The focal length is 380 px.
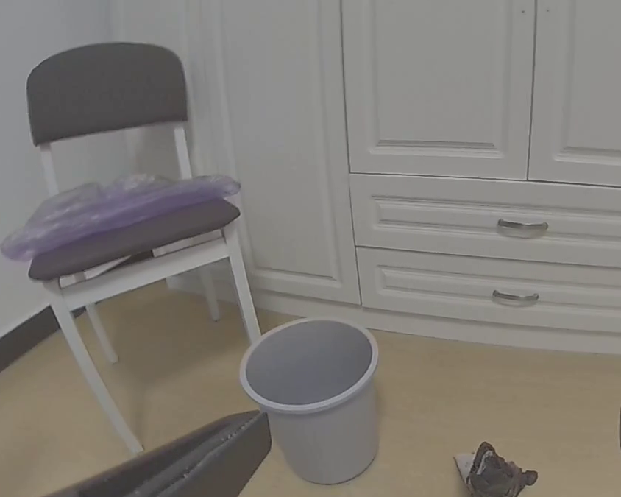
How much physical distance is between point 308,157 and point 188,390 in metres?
0.638

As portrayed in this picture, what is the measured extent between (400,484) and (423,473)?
4.7 centimetres

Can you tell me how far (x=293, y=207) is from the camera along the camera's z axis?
3.271 ft

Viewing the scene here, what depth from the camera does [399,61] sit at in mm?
712

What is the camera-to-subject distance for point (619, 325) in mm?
684

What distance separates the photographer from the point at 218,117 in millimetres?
1001

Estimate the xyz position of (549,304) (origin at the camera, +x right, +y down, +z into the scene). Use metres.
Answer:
(0.539, 0.139, 0.757)

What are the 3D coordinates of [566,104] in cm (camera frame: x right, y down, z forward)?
(46.9, -27.7, 57.6)

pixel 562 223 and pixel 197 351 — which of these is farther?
pixel 197 351

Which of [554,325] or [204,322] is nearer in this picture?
[554,325]

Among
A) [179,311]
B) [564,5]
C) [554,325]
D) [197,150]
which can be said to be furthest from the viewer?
[179,311]

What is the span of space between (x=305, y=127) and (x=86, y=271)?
1.783 ft

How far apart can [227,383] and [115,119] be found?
0.682 m

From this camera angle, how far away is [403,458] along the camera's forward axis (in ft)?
2.188

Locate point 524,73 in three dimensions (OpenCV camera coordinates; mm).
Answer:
(387, -335, 597)

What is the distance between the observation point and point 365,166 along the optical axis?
846mm

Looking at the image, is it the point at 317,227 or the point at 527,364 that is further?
the point at 317,227

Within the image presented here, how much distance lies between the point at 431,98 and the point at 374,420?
2.048ft

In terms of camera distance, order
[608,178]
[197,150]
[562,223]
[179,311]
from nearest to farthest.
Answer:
[608,178], [562,223], [197,150], [179,311]

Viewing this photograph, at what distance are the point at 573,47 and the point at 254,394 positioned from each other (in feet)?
2.661

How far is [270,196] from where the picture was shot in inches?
40.24

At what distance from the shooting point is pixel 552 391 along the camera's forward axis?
0.704 meters

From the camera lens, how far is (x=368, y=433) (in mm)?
625
